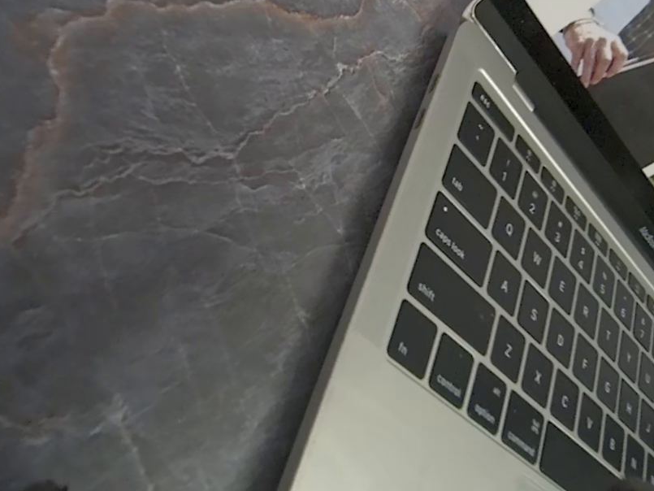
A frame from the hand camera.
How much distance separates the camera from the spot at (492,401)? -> The depth is 18.6 cm.
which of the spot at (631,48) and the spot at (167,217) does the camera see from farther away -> The spot at (631,48).
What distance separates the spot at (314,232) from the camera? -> The camera is 15.4 cm from the spot at (314,232).
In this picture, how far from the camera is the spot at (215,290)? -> Close to 13.3 cm.
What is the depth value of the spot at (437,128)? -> That's 18.0 cm.
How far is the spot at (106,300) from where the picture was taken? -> Somewhere near 11.8 cm.
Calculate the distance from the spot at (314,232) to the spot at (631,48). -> Somewhere around 14.6 cm.
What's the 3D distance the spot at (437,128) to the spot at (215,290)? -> 9.2 cm or so.
